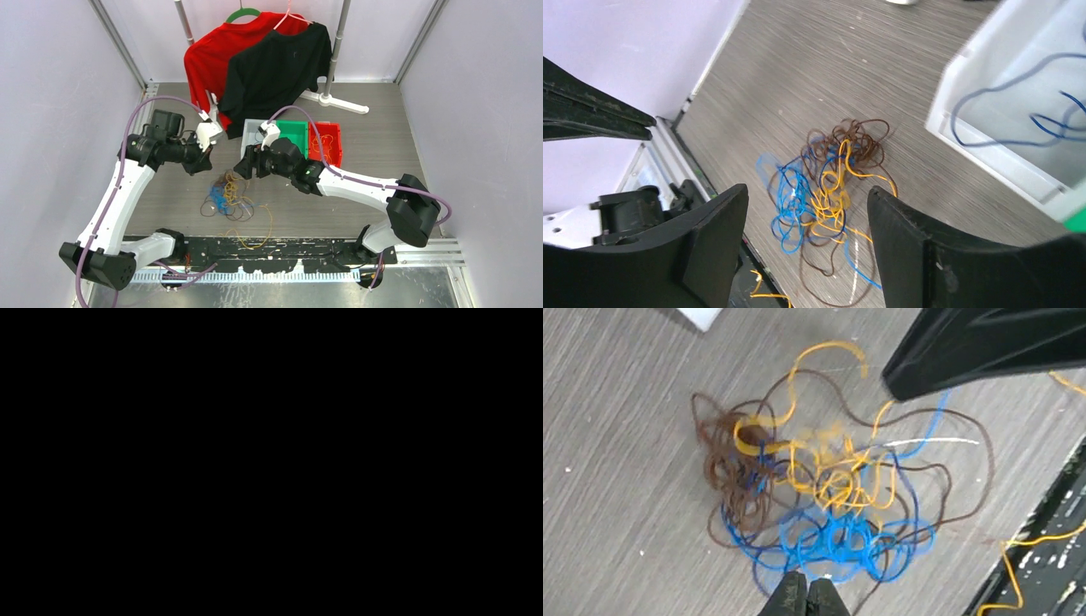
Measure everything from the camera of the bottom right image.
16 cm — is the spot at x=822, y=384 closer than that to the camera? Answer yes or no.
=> No
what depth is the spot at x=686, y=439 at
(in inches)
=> 13.8 in
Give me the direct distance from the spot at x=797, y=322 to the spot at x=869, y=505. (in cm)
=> 13.3 cm
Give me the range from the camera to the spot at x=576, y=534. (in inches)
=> 13.7 in
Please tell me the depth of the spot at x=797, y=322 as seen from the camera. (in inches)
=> 14.0 in
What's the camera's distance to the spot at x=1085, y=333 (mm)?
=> 148 mm
